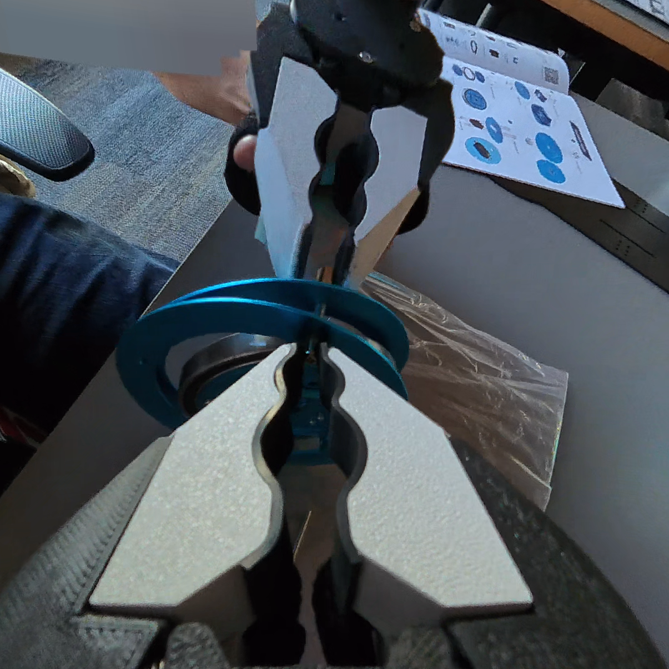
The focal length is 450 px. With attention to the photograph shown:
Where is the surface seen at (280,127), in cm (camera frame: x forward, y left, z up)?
(18.1, 2.1, 7.4)

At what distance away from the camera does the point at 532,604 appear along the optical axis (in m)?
0.060

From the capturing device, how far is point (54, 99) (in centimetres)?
147.7

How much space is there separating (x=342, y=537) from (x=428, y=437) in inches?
1.28

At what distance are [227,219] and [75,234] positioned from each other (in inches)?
10.37

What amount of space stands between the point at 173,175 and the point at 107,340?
3.735 ft

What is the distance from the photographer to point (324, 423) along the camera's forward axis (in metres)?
0.169

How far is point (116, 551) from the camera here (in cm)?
6.5

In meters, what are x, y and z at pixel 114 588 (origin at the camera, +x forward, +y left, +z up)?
(0.060, 0.033, -0.038)

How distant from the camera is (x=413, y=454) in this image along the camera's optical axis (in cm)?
8.9

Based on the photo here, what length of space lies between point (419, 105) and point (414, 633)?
0.214 metres

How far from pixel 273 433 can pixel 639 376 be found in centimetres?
37.3

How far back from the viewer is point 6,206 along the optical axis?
47.1cm

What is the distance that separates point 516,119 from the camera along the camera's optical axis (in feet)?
1.802

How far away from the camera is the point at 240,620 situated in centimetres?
6.4

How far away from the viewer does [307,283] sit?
14.9 centimetres

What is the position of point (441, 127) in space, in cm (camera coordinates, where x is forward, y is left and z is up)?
(21.4, -4.6, 8.7)
